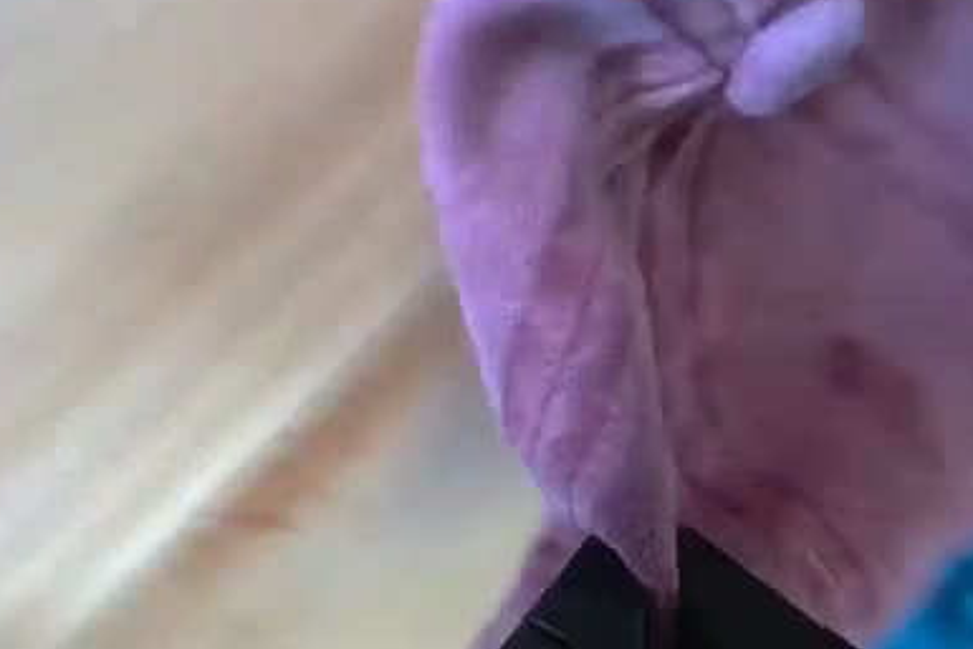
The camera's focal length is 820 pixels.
**Question:** How long is the top button, measured along its longest visible side? Tell me briefly.
**Answer:** around 2.5cm

